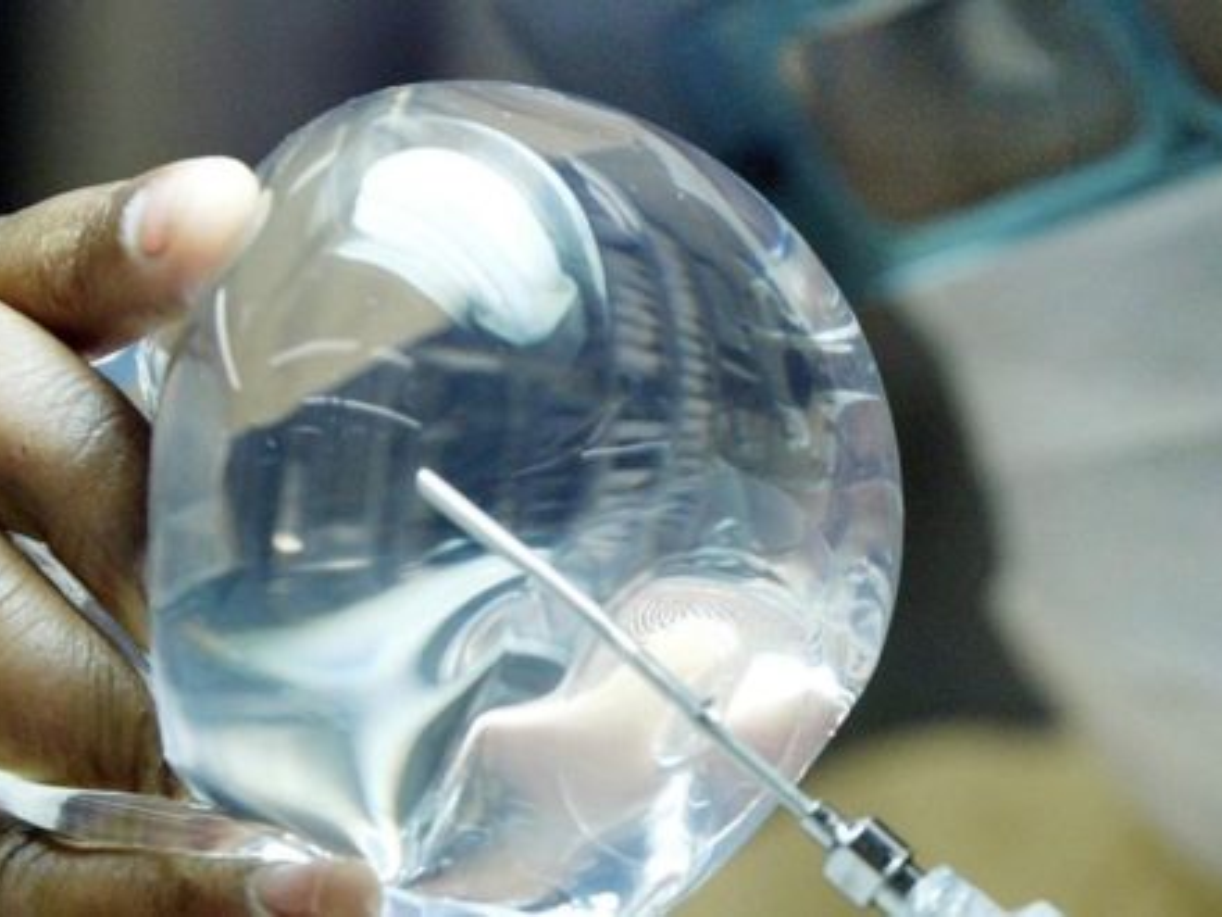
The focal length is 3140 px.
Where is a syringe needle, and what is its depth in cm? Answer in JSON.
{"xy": [609, 634], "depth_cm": 35.7}
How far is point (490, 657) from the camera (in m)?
0.368
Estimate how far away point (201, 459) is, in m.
0.350
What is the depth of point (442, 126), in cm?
37.2
